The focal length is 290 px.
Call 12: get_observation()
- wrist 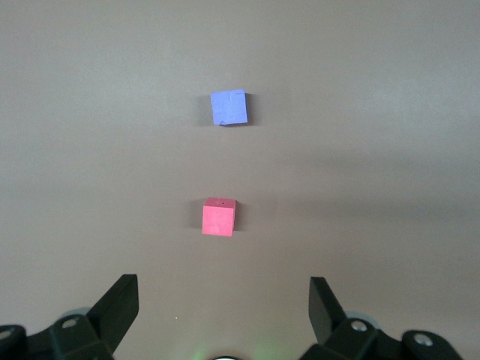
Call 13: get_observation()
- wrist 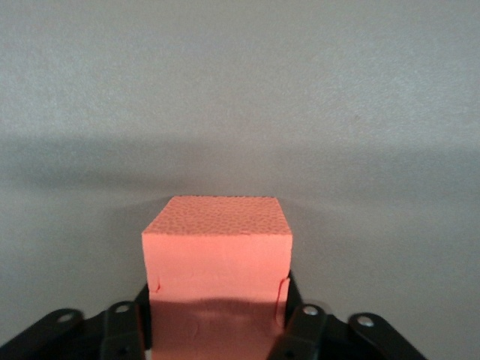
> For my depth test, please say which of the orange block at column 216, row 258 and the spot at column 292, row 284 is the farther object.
spot at column 292, row 284
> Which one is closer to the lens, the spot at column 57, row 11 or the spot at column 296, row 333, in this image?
spot at column 296, row 333
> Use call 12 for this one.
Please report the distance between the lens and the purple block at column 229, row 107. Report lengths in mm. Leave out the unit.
528
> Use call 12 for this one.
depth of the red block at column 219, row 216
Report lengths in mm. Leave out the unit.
570
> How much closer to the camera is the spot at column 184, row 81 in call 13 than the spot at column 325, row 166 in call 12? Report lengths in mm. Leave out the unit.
445
